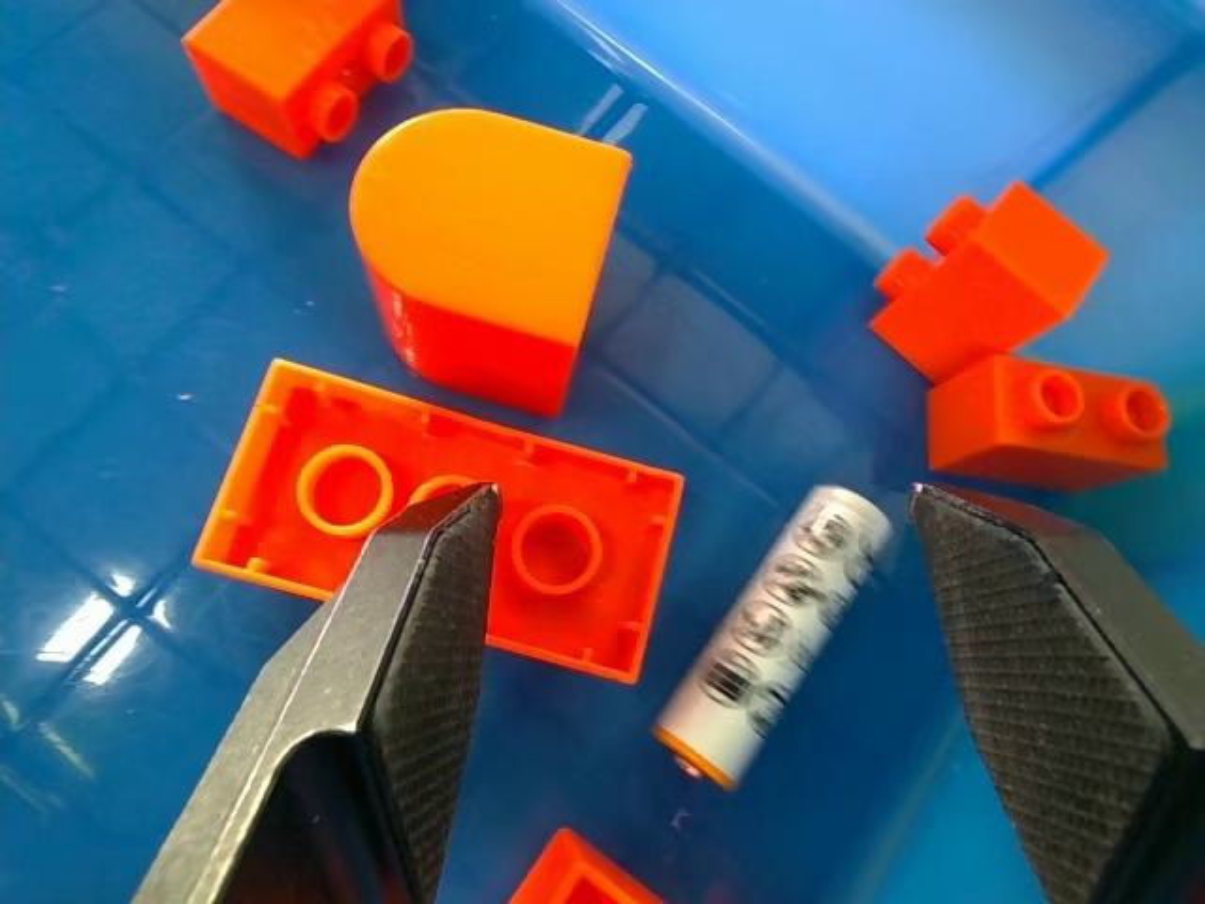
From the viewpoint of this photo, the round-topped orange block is 10.9cm away.
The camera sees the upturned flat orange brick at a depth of 11.8cm.
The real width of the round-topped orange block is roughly 3.7cm.
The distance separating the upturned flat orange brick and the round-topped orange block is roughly 3.2cm.
